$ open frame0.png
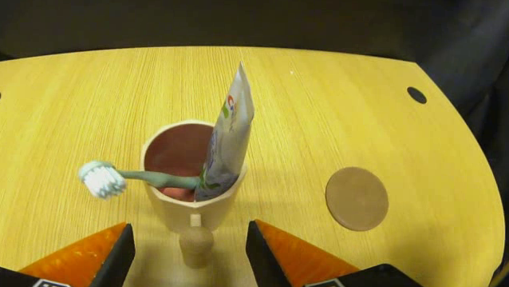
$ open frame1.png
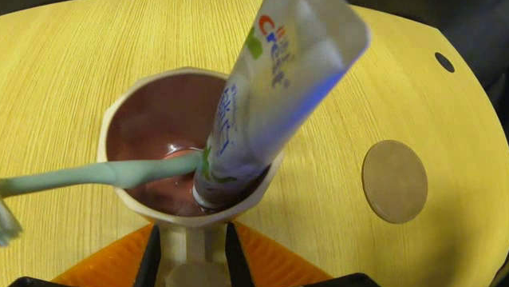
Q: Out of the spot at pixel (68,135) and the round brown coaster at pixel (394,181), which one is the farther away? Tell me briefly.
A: The round brown coaster at pixel (394,181) is more distant.
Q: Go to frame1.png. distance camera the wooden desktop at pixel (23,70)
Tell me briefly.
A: Depth: 17.4cm.
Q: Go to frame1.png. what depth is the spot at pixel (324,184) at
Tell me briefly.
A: 19.0cm.
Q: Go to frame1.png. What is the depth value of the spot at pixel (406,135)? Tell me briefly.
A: It's about 23.2cm away.
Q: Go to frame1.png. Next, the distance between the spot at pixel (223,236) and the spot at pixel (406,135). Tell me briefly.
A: About 20.8cm apart.
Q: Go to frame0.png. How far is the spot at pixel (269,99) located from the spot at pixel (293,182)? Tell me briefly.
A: Estimated: 13.6cm.
